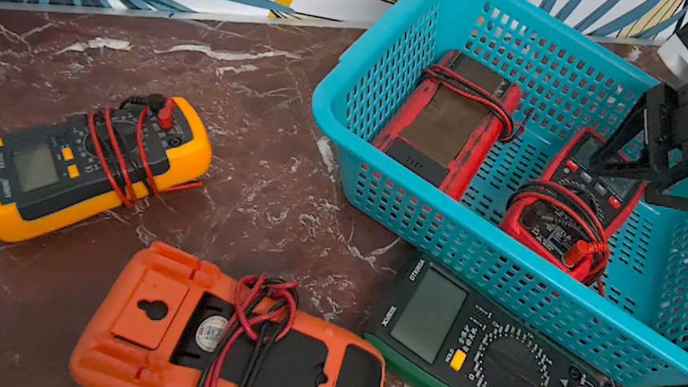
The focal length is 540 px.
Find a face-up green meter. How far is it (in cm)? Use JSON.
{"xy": [457, 347], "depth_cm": 38.8}
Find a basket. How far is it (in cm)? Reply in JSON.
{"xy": [684, 317], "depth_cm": 44.4}
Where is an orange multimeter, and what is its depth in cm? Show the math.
Location: (86, 165)
Endpoints: (76, 117), (105, 211)
Span in pixels = sqrt((105 - 76)**2 + (211 - 117)**2) = 98 px
Actual span ~ 7.1 cm
Depth = focal length * actual span / span in pixels = 540 * 7.1 / 98 = 39.1 cm
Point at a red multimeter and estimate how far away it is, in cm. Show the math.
Location: (565, 213)
Endpoints: (540, 175), (619, 227)
Span in pixels = sqrt((619 - 540)**2 + (227 - 175)**2) = 95 px
Actual span ~ 8.2 cm
Depth = focal length * actual span / span in pixels = 540 * 8.2 / 95 = 46.6 cm
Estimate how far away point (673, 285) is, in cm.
48.4
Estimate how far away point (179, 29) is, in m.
0.520
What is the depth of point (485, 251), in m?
0.386
